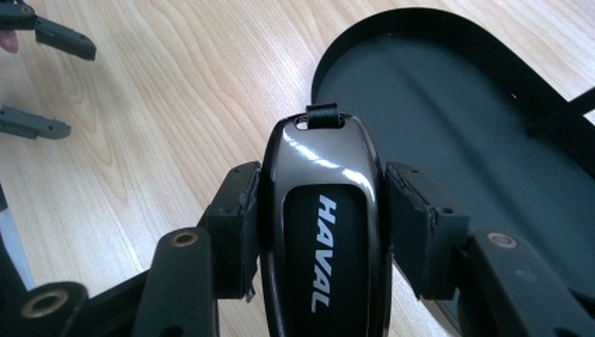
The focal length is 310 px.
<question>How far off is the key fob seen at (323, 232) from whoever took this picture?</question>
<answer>Roughly 0.087 metres.</answer>
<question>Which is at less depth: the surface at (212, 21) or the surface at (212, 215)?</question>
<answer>The surface at (212, 215).</answer>
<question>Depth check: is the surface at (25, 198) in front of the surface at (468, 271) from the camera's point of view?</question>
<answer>nope</answer>
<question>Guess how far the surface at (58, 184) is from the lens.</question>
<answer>Roughly 0.277 metres.</answer>
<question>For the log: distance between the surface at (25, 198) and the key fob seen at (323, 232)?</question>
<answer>That's roughly 0.319 metres.</answer>
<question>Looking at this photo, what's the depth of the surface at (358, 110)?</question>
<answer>About 0.259 metres.</answer>
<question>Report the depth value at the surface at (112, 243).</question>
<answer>Close to 0.257 metres.</answer>
